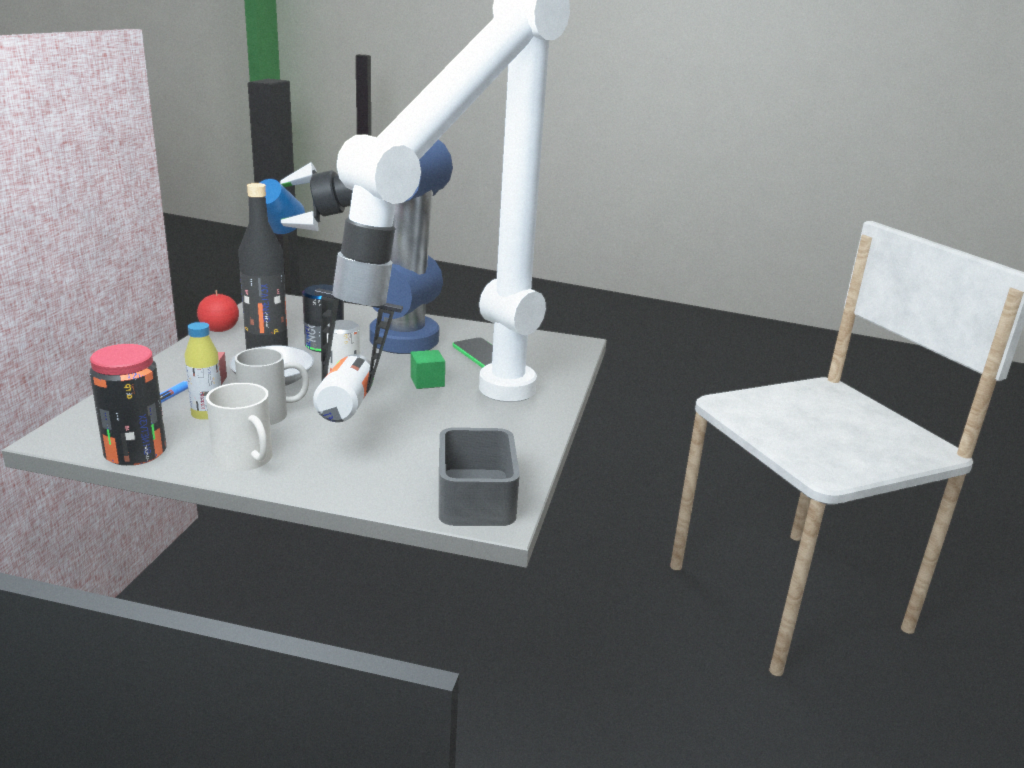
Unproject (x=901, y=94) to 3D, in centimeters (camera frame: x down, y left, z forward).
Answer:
(-112.2, -151.0, 331.3)

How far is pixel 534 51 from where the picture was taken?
122.6cm

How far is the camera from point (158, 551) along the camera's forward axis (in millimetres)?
2042

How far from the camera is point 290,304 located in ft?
5.92

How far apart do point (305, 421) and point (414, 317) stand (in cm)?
35.1

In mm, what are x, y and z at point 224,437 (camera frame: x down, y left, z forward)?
(73, 395, 1173)

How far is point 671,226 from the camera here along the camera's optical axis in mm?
3832

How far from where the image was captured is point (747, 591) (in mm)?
2053

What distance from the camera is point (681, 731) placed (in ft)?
5.42

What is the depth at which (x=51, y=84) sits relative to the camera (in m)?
1.50

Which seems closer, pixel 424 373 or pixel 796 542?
pixel 424 373

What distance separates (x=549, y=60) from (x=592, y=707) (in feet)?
9.56

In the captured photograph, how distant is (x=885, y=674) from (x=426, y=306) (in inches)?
95.14

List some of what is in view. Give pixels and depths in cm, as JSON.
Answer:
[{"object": "jar", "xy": [128, 404], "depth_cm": 114.9}, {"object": "bottle", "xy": [262, 277], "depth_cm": 149.8}]

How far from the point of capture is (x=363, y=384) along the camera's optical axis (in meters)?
1.20

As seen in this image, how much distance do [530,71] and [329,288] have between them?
572 mm

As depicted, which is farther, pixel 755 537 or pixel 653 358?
pixel 653 358

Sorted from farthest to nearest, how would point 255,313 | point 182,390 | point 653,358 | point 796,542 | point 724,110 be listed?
1. point 724,110
2. point 653,358
3. point 796,542
4. point 255,313
5. point 182,390
